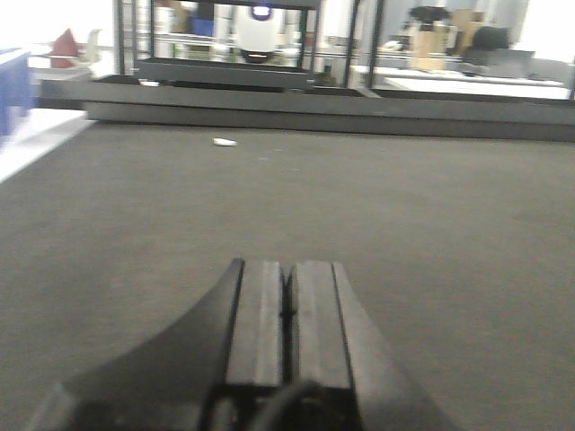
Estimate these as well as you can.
(1) From the camera's point of view, is the small white scrap or the point at (x=375, y=189) farther away?
Solution: The small white scrap.
